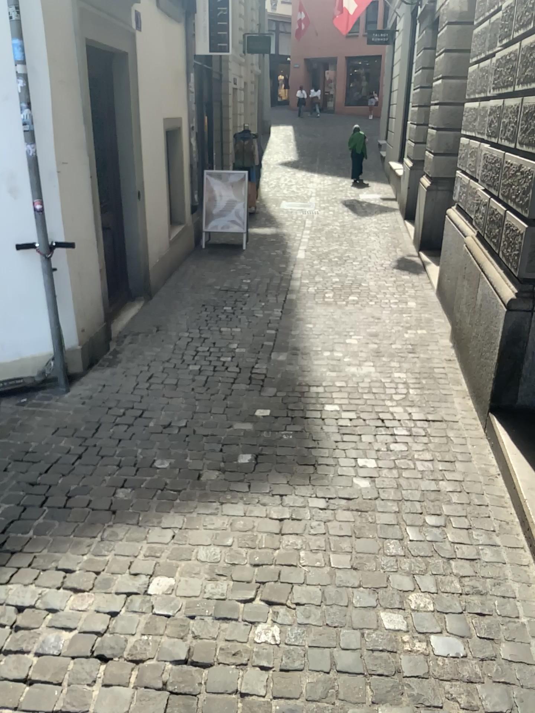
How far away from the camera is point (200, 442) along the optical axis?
3.37m

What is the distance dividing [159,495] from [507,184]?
280cm

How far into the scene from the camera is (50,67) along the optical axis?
350cm

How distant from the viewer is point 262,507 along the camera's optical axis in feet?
9.06

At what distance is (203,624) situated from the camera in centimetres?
205

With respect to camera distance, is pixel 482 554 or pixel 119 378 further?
pixel 119 378

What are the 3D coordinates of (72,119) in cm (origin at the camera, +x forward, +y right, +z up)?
(379, -123, 145)

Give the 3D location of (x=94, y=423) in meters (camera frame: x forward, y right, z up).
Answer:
(3.54, -1.02, -0.44)

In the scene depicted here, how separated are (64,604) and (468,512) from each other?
176cm

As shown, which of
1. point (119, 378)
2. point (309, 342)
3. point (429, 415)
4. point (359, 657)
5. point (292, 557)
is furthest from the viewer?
point (309, 342)

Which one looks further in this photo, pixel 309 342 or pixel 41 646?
pixel 309 342

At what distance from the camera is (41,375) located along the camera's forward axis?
397 cm

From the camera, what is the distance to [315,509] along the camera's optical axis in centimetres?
274

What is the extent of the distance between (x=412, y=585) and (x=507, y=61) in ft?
10.5

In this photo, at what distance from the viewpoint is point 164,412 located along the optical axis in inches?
147

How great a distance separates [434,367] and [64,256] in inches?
110

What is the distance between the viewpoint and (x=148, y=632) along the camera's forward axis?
201 centimetres

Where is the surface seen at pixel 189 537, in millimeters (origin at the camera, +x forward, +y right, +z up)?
(2518, -324, -797)

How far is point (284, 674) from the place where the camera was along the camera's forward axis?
186 centimetres

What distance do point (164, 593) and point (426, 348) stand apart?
3.37 metres

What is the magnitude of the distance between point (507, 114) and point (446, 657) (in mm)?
3192

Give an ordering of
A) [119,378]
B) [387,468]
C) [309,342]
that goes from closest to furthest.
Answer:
1. [387,468]
2. [119,378]
3. [309,342]

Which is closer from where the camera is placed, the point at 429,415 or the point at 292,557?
the point at 292,557
